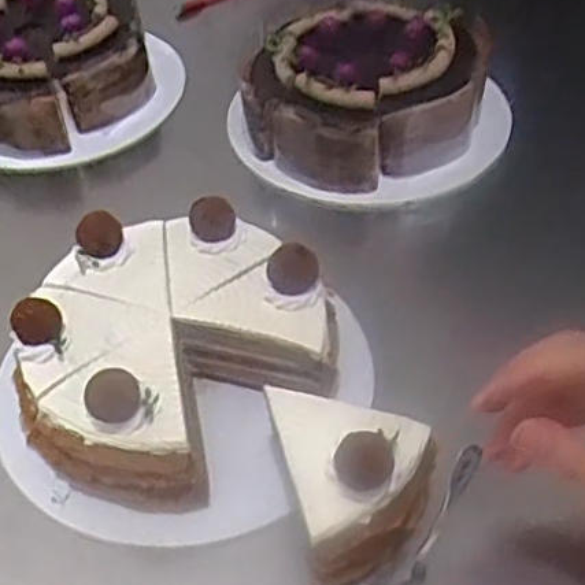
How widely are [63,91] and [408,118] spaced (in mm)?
245

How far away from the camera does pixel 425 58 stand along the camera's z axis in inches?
23.25

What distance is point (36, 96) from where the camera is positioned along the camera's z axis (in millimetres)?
579

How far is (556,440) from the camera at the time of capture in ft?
1.08

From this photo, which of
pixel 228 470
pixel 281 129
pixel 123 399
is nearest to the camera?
pixel 123 399

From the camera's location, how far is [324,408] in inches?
15.35

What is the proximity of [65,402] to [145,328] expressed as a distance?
58 mm

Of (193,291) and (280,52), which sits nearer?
(193,291)

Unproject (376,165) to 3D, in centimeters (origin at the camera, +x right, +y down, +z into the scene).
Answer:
(5.7, -8.6, 57.5)

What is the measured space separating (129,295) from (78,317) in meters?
0.03

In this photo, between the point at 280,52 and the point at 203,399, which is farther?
the point at 280,52

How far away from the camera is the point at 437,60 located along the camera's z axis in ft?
1.93

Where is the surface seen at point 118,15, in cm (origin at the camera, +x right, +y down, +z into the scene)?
(-13.0, -20.6, 63.3)

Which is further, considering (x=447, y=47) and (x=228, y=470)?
(x=447, y=47)

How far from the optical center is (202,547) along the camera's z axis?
1.318ft

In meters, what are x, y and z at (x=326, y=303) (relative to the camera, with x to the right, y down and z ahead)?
(0.018, 0.006, 0.450)

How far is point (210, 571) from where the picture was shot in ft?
1.28

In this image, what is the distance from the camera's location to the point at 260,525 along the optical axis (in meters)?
0.41

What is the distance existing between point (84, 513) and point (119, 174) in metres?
0.32

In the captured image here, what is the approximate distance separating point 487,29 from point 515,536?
14.70 inches

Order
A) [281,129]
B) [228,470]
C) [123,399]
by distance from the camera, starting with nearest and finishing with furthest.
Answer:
[123,399] → [228,470] → [281,129]

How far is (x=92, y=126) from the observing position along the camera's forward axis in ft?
2.06

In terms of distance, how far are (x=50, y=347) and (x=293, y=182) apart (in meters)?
0.24
